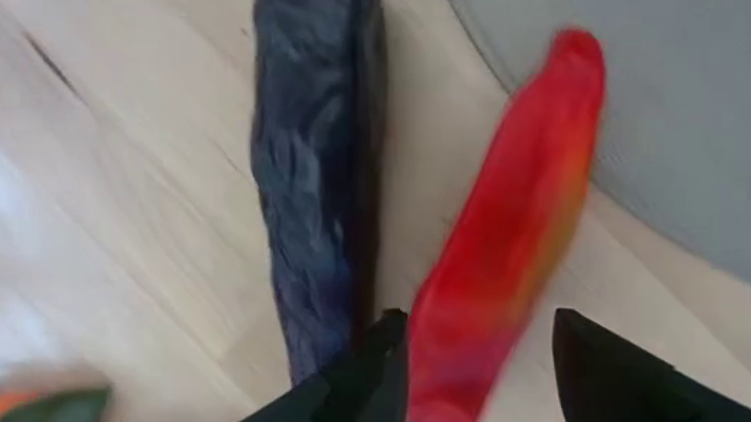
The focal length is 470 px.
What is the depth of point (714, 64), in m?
0.13
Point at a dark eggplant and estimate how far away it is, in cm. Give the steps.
Pixel: (317, 182)
Endpoints: (258, 187), (377, 190)
Span in the image = sqrt((377 - 258)**2 + (190 - 187)**2) = 119 px
Actual span ~ 3.5 cm
Depth = focal length * actual span / span in the image = 470 * 3.5 / 119 = 13.8 cm
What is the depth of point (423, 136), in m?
0.15
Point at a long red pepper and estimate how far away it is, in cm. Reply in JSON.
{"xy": [510, 238], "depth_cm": 12.3}
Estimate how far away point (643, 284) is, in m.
0.15
